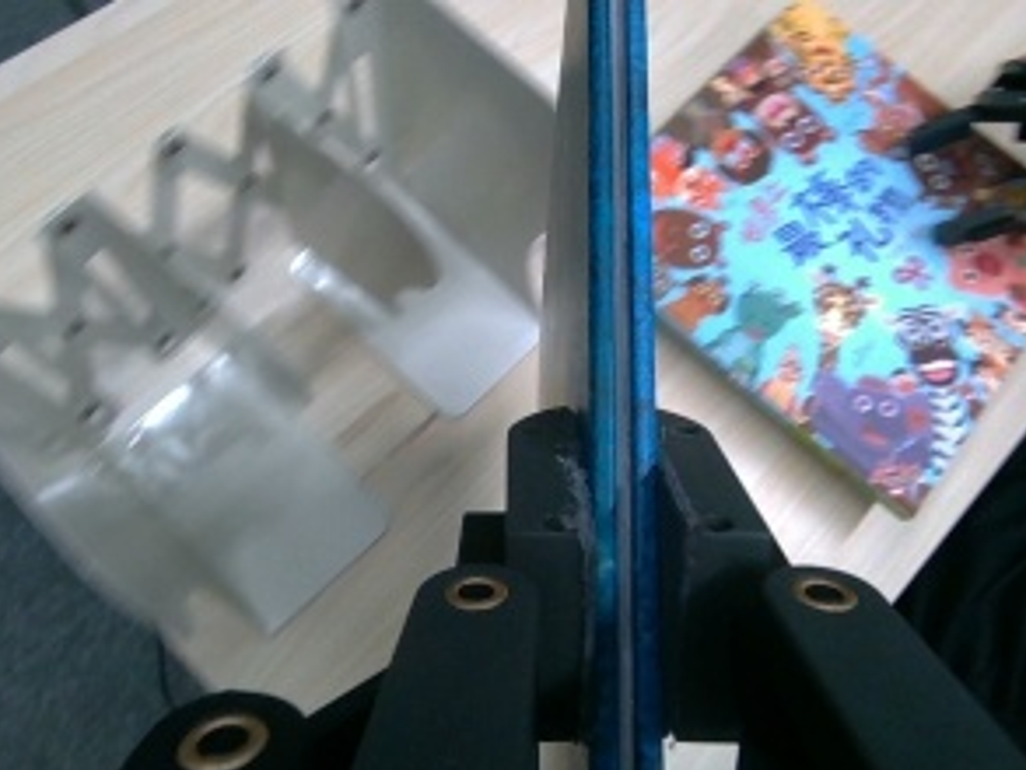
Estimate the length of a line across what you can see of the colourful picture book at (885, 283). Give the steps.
True size ~ 25.7 cm
Edges: (680, 113), (1004, 381)
Size in the image = sqrt((1004 - 680)**2 + (381 - 113)**2) = 420 px
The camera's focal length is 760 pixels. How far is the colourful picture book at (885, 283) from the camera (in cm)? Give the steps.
Distance from the camera = focal length * true size / size in the image = 760 * 25.7 / 420 = 46.5 cm
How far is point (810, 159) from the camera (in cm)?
48.4
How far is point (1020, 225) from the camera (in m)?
0.444
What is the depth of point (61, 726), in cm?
92.4
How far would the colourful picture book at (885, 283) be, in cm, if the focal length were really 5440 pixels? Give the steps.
Distance from the camera = focal length * true size / size in the image = 5440 * 25.7 / 420 = 332.9 cm
